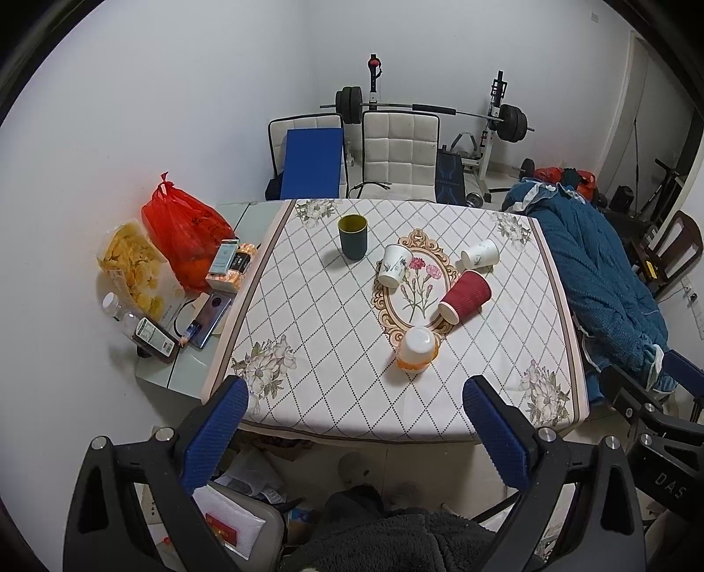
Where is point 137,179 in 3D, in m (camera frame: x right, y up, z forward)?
(-0.570, 0.311, 0.486)

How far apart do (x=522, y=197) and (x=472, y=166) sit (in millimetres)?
836

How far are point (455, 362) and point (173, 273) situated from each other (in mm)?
710

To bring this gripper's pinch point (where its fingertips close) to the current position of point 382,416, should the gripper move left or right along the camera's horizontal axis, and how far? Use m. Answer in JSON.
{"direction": "right", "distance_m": 0.053}

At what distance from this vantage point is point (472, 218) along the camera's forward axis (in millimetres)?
759

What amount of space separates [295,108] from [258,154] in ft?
1.967

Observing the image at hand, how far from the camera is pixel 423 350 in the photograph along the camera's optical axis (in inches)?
17.61

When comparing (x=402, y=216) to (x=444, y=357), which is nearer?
(x=444, y=357)

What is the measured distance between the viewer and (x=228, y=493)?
574 millimetres

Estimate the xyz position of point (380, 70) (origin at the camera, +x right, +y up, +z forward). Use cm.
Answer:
(20.3, 169.9, 147.4)

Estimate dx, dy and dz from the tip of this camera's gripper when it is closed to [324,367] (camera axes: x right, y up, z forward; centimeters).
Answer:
(-5.9, -10.7, 39.9)

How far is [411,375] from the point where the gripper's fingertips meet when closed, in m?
0.412

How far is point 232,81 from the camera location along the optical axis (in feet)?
2.407

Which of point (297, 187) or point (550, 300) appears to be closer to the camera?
point (550, 300)

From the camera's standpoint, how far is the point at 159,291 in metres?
0.547

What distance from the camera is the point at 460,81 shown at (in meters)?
1.521

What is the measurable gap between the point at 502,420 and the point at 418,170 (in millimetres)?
1448

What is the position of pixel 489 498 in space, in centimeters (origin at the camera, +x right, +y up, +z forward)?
(59.1, -87.7, 81.7)

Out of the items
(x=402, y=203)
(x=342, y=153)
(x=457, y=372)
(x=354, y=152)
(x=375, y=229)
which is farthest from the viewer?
(x=354, y=152)

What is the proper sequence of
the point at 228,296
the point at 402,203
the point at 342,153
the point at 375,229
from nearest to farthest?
1. the point at 228,296
2. the point at 375,229
3. the point at 402,203
4. the point at 342,153

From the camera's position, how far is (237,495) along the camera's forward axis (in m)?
0.579

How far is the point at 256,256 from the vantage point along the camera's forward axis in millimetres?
713

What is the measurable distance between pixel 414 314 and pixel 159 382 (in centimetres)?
64.4

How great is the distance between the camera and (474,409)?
95mm

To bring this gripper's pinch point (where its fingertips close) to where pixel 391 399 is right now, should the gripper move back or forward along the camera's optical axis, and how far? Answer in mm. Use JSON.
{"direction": "forward", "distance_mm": 354}

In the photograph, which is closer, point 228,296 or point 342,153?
point 228,296

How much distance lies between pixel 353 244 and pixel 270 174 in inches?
38.64
